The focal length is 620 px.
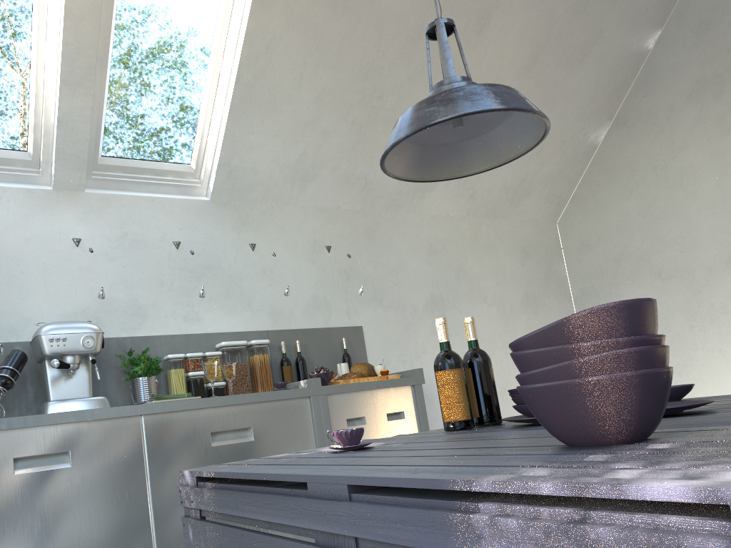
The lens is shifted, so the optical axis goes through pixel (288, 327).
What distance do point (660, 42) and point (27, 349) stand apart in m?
5.19

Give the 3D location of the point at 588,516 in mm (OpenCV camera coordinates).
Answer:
(300, 191, 628)

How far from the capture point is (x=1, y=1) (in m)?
3.12

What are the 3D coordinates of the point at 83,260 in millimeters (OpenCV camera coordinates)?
(-1182, -384, 3610)

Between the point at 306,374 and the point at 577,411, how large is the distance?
3.15 metres

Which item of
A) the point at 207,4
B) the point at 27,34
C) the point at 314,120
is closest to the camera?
the point at 27,34

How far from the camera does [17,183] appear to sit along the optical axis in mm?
3578

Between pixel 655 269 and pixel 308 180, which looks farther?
pixel 655 269

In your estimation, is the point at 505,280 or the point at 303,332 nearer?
the point at 303,332

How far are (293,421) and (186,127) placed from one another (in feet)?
6.36

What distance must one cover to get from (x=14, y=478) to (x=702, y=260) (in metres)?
4.91

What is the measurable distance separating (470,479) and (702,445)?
32 cm

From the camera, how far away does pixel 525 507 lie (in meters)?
0.70

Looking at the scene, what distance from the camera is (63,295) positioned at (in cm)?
352

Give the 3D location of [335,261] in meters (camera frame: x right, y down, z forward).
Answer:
(0.35, -0.47, 4.48)

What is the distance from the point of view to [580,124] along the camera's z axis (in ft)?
16.9

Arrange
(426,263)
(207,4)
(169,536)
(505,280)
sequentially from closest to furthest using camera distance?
(169,536)
(207,4)
(426,263)
(505,280)

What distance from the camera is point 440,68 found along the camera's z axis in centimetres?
423

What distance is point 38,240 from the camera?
351 cm

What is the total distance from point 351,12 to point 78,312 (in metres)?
2.40

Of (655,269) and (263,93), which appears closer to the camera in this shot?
(263,93)

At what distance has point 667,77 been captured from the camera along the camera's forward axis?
16.0 feet

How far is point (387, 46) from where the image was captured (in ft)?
13.0
